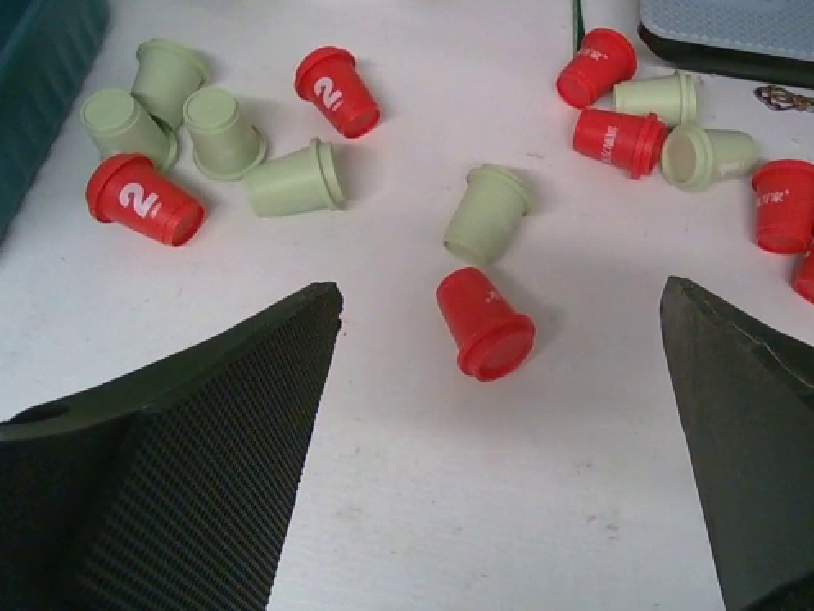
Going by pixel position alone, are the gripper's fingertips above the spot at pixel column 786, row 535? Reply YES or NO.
YES

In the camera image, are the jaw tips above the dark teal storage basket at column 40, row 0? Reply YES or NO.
NO

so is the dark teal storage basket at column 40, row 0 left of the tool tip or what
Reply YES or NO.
YES

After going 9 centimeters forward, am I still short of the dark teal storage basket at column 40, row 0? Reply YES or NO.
YES

